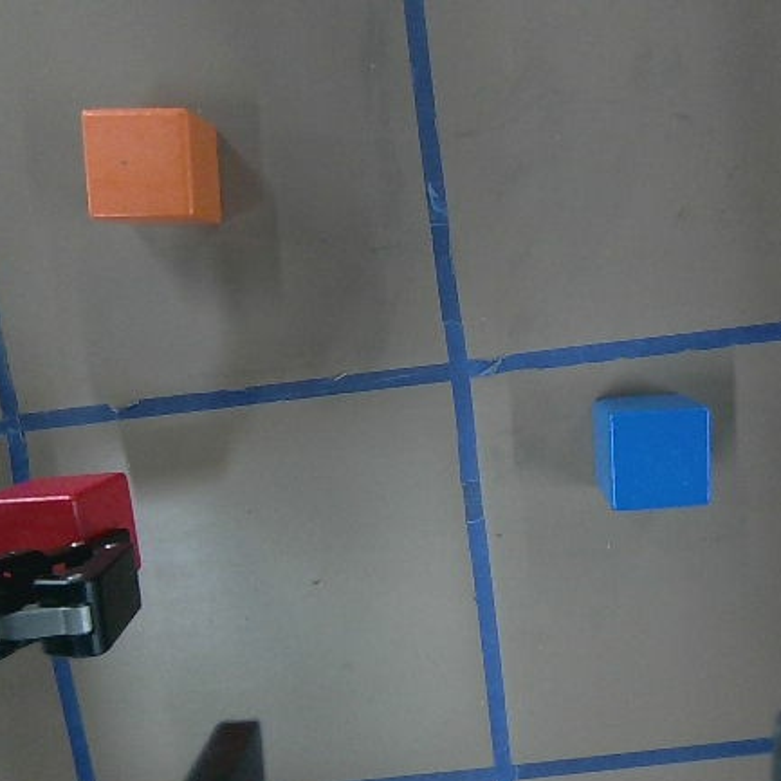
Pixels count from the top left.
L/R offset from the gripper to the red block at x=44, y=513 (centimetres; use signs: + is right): -19
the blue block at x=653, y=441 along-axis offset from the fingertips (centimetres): 25
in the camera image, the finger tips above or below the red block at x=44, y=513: below
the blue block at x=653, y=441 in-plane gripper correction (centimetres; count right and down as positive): 9, -3
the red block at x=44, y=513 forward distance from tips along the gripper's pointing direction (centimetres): 20
